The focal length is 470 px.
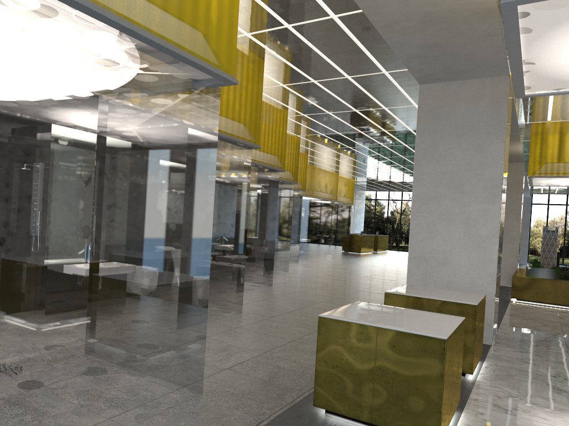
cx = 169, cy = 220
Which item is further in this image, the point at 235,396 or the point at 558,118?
the point at 558,118

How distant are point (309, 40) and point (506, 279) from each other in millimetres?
17176

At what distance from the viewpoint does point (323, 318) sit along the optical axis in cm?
540

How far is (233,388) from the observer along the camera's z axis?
20.1ft

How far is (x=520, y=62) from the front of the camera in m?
5.28

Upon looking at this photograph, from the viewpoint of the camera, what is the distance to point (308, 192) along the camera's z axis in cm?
2979

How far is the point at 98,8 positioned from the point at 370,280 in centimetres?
1817

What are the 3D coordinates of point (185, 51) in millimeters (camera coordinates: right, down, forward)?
(176, -1792, 5023)

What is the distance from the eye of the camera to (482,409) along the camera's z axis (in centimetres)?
592

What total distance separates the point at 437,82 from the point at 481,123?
125 cm

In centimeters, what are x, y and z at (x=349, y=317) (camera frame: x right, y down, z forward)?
(206, 111, 541)

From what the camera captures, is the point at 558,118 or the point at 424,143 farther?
the point at 558,118

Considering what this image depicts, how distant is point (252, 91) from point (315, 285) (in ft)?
28.4

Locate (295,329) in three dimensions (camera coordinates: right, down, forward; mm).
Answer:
(2595, 2245, 9750)

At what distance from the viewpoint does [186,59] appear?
5046 millimetres

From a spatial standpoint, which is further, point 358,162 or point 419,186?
point 358,162

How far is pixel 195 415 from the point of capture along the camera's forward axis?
5.21m

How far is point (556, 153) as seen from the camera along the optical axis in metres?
15.0

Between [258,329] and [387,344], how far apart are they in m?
4.68

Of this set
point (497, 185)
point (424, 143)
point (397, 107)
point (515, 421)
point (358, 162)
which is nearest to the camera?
point (515, 421)

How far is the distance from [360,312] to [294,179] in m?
15.2

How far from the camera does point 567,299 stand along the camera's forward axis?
15014mm

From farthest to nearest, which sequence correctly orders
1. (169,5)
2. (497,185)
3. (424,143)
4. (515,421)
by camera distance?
(424,143) → (497,185) → (515,421) → (169,5)
